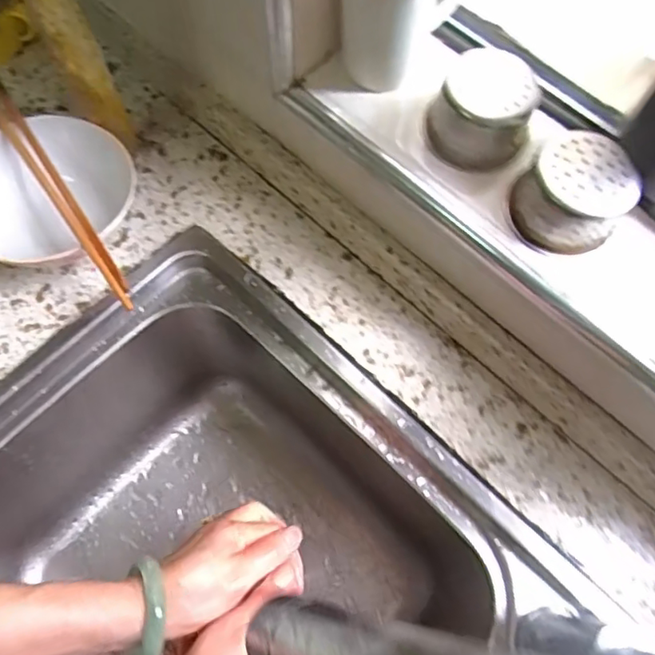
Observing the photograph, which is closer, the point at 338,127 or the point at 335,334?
the point at 338,127

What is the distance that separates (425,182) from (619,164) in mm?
118

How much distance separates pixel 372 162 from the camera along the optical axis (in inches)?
16.15

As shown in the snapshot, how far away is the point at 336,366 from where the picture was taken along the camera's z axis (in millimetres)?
456

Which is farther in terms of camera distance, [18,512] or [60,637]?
[18,512]

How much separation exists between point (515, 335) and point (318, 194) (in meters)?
0.190

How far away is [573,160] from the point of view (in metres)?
0.350

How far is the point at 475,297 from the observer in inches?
16.46

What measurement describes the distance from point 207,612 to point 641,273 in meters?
0.352

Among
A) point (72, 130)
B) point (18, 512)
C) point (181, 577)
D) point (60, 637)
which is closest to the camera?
point (60, 637)

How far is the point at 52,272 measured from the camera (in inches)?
18.99

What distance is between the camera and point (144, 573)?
371mm

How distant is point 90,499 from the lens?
601mm

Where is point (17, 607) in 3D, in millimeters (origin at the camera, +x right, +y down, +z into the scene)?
(-171, 155, 322)

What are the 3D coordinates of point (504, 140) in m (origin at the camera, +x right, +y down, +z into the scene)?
(0.119, -0.125, 0.390)

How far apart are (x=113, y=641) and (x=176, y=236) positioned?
11.95 inches

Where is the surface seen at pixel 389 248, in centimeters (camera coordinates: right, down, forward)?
(4.8, -6.1, 45.1)

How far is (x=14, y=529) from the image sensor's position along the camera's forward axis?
577mm

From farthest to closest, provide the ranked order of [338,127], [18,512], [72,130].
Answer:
[18,512] > [72,130] > [338,127]

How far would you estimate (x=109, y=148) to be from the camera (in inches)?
18.27

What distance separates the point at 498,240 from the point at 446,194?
47 mm

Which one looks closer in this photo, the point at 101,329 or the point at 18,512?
the point at 101,329

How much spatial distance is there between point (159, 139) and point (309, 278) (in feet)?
0.649
